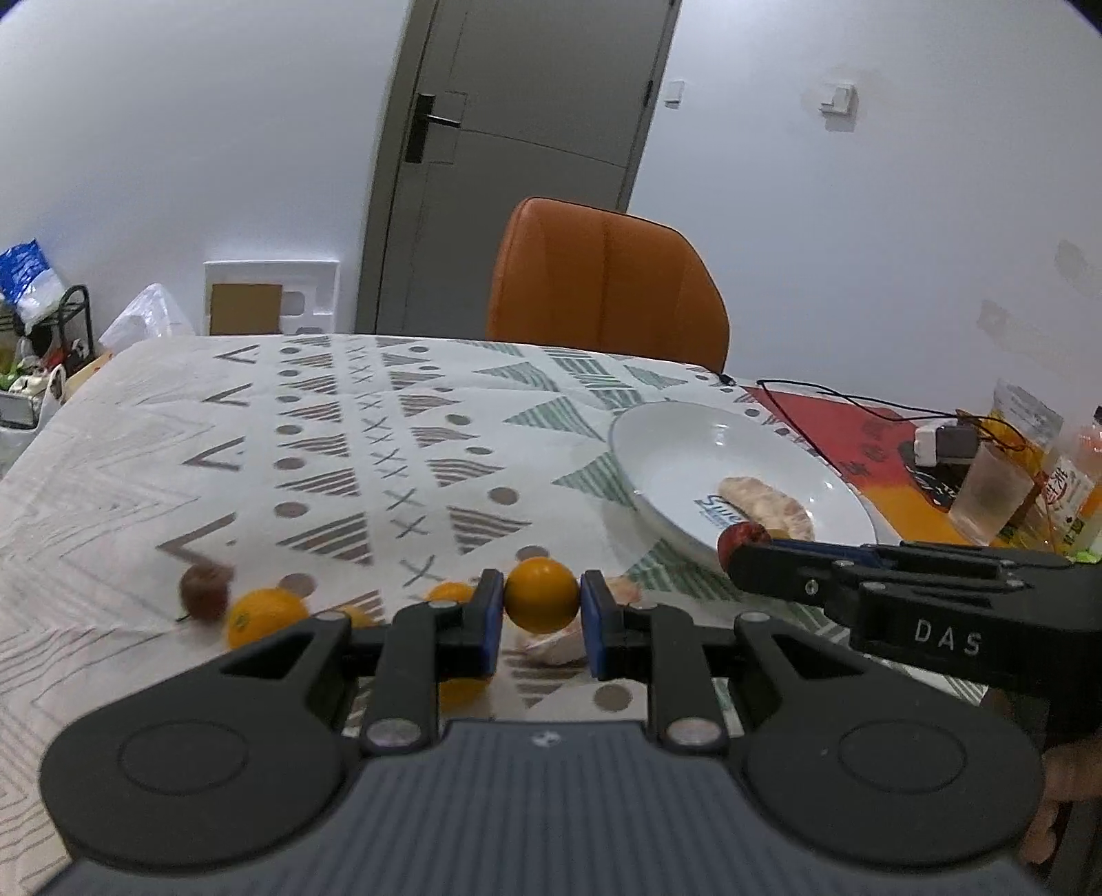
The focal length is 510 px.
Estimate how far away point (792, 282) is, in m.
1.07
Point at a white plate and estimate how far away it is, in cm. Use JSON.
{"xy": [671, 449], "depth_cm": 38.0}
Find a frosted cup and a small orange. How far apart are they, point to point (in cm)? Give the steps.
Frosted cup: pixel (977, 511), depth ≈ 42.8 cm
Small orange: pixel (541, 589), depth ≈ 14.5 cm
Gap across the image ≈ 49.6 cm
Depth gap = 42.8 - 14.5 = 28.3 cm
Total distance = √(gap across the image² + depth gap²) = √(49.6² + 28.3²) = 57.1 cm
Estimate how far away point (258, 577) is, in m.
0.21
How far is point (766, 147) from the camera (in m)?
1.06
